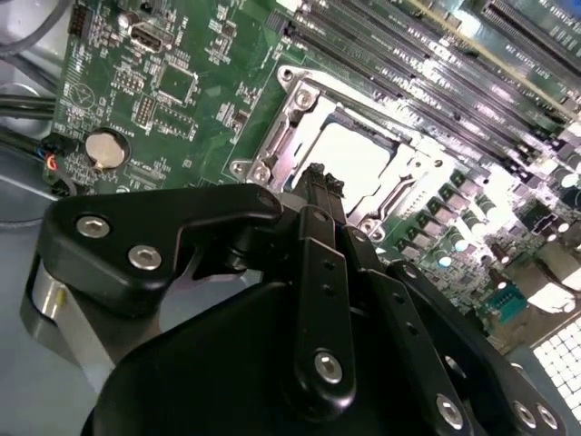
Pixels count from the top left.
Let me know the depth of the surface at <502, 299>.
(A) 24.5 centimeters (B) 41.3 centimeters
A
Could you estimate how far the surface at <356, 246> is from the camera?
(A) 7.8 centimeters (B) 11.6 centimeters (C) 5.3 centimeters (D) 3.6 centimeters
B
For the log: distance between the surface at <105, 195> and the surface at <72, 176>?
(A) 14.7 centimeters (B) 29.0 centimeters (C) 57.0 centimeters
A
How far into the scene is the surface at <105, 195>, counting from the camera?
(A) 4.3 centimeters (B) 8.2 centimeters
B
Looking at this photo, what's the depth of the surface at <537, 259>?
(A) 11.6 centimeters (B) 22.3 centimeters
B
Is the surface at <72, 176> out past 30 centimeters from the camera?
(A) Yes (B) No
B
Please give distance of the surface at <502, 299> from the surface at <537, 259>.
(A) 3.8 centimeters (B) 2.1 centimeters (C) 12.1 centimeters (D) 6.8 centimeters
A
